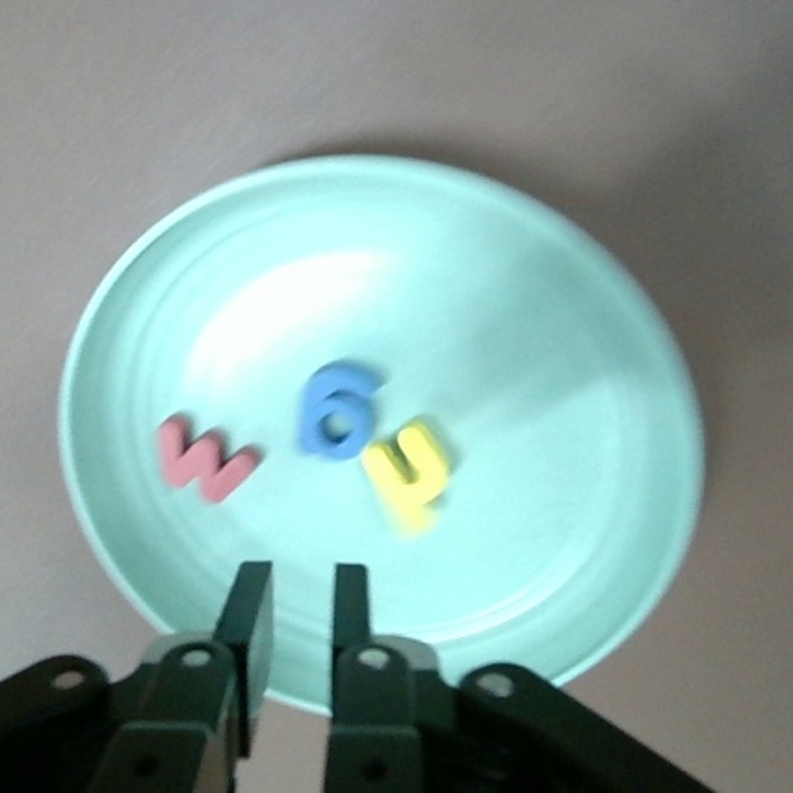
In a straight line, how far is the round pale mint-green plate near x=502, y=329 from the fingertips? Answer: 10.8 centimetres
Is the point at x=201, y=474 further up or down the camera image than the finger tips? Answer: up
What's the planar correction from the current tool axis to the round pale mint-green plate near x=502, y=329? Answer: right by 5.8 centimetres, then up by 6.5 centimetres
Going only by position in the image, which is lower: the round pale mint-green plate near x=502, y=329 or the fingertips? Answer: the fingertips
